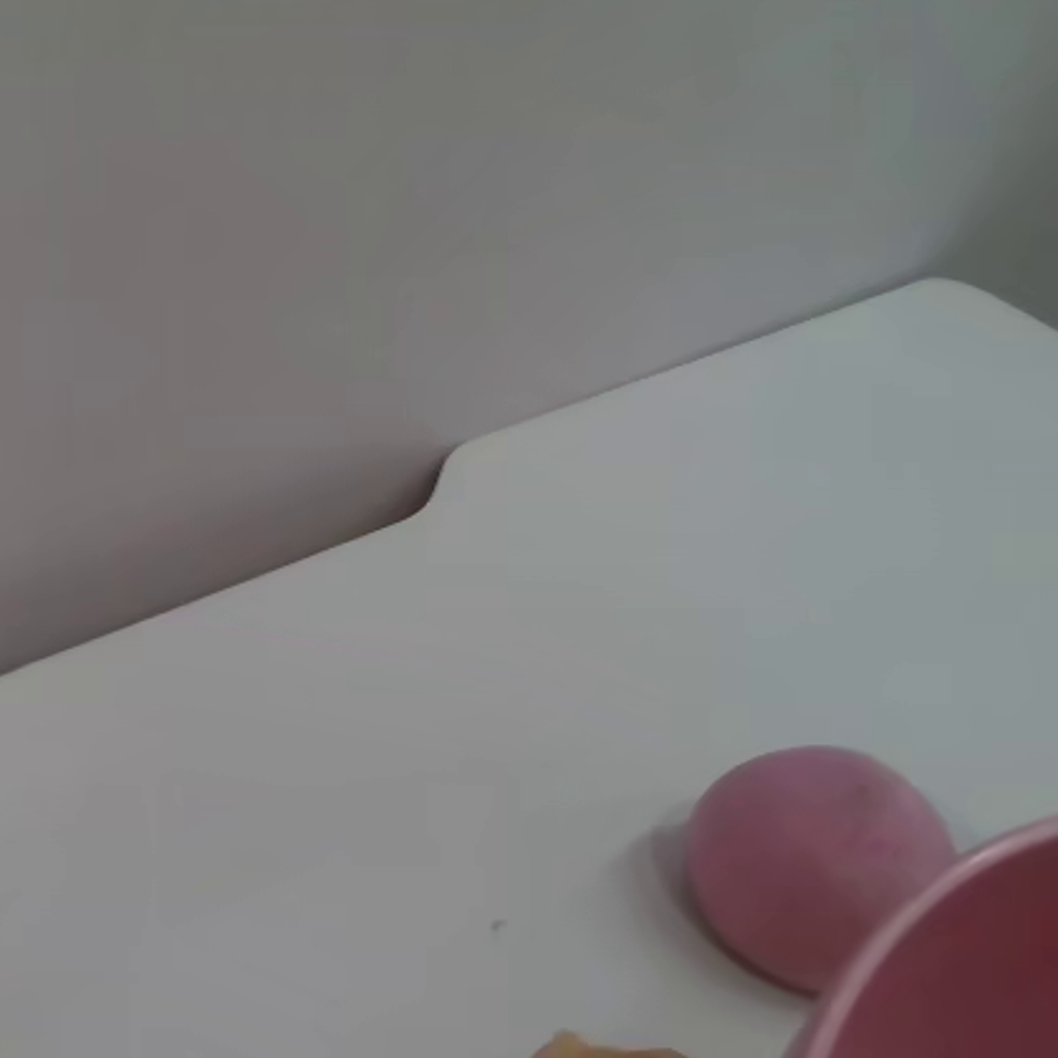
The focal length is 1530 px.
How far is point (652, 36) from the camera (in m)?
0.494
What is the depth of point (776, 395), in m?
0.643
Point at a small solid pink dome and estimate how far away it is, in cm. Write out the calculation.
Pixel: (814, 842)
Edges: (717, 935), (890, 768)
Apparent span = √((890 - 717)² + (935 - 768)²) = 240 px
Real span ≈ 6.0 cm
Distance from the camera = focal length · real span / apparent span = 1530 · 6.0 / 240 = 38.2 cm
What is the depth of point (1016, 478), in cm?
62.8
